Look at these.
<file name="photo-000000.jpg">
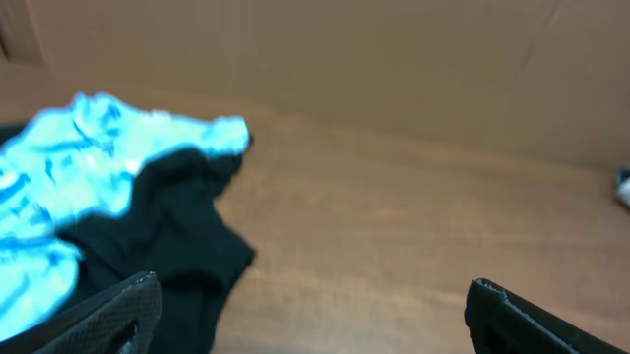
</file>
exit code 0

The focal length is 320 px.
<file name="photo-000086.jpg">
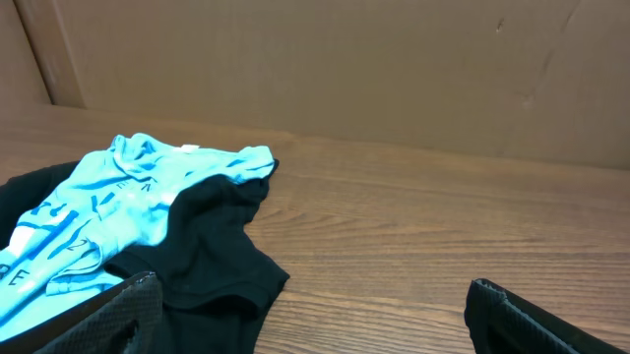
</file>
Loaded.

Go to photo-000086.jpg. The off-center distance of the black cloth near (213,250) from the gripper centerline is 9.8 cm left.
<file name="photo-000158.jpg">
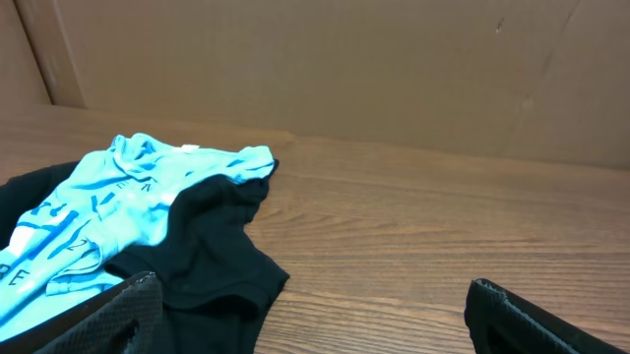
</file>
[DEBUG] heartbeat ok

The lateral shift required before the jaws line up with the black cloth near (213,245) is 9.9 cm left.
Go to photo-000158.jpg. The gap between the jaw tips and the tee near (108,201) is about 32.6 cm.
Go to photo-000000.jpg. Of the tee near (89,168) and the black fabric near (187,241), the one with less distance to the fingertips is the black fabric.
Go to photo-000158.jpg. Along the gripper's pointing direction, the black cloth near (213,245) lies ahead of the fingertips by 17.7 cm.
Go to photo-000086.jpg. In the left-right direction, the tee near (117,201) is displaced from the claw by 20.7 cm left.
